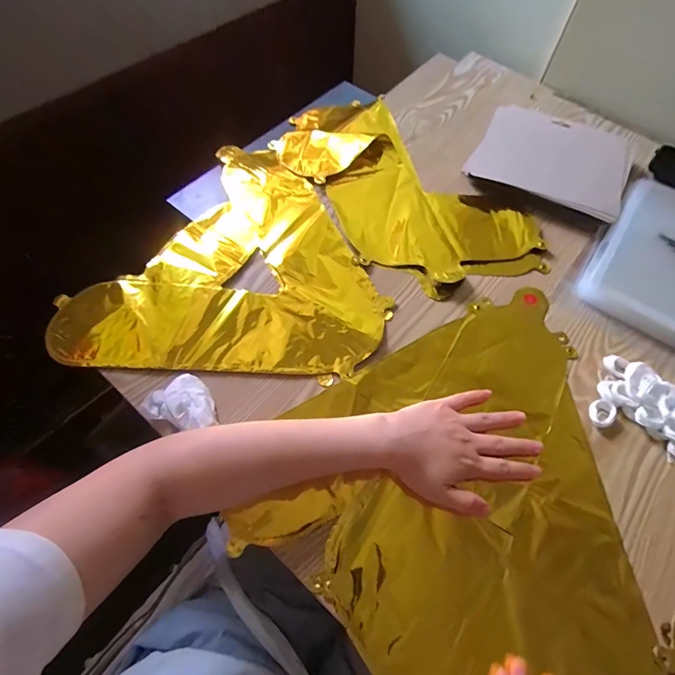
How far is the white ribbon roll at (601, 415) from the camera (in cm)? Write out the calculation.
Edge pixels: (602, 398), (602, 429)
Physical size ~ 3.1 cm
Size in the image = 429 - 398 = 31 px
Focal length ~ 380 px
Distance = focal length * physical size / size in the image = 380 * 3.1 / 31 = 38.0 cm
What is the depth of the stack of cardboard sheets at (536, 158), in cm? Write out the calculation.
Edge pixels: (485, 134), (626, 184)
Physical size ~ 21.1 cm
Size in the image = sqrt((626 - 485)**2 + (184 - 134)**2) = 150 px
Distance = focal length * physical size / size in the image = 380 * 21.1 / 150 = 53.5 cm
